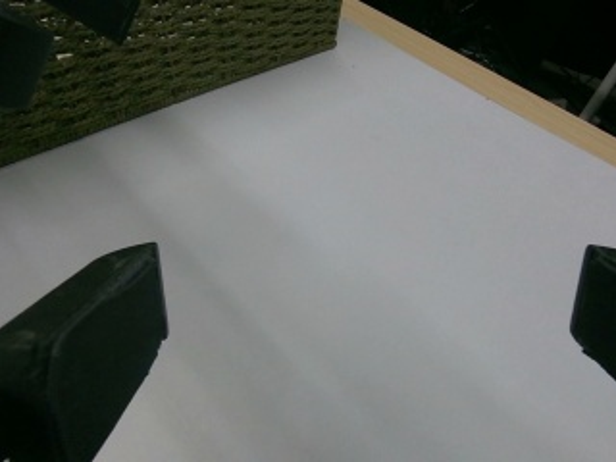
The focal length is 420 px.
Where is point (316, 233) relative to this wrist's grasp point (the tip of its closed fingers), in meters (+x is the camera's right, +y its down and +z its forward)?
(-0.009, -0.004, 0.160)

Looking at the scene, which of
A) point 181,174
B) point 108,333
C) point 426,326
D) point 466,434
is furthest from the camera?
point 181,174

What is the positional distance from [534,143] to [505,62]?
1.575m

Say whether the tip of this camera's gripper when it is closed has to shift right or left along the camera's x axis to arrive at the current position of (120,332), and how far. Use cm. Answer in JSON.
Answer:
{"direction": "left", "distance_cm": 4.6}

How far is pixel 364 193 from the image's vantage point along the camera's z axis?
300mm

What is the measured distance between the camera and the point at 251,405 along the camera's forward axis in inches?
7.85

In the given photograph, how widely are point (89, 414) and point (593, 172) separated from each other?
1.300ft

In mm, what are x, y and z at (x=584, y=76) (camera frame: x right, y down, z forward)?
(1139, -640, 1653)

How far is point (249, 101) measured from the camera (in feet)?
1.188

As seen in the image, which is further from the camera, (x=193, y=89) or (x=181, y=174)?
(x=193, y=89)

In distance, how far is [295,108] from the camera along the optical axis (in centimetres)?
36.0

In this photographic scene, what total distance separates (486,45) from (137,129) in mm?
1847

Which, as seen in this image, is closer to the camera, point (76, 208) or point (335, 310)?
point (335, 310)

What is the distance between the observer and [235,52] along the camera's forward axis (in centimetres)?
35.9

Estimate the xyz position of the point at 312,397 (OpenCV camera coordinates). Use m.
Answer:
(0.003, 0.081, 0.203)

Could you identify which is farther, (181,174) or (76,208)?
(181,174)

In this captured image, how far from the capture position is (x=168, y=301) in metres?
0.233

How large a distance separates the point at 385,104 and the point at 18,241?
0.297 meters

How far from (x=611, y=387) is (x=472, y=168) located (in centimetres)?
17.9

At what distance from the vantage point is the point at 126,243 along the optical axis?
255mm

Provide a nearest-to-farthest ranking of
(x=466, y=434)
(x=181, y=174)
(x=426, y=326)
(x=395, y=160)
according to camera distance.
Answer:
1. (x=466, y=434)
2. (x=426, y=326)
3. (x=181, y=174)
4. (x=395, y=160)

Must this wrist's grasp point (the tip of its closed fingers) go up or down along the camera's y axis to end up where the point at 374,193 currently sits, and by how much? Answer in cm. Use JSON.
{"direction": "up", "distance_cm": 3.3}

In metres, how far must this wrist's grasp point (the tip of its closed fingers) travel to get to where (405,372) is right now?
0.128

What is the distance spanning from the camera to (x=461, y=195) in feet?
1.007

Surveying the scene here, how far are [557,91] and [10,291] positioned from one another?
191.8cm

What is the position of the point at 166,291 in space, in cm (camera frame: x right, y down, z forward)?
(-7.8, 3.4, 23.6)

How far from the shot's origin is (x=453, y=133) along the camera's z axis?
14.07 inches
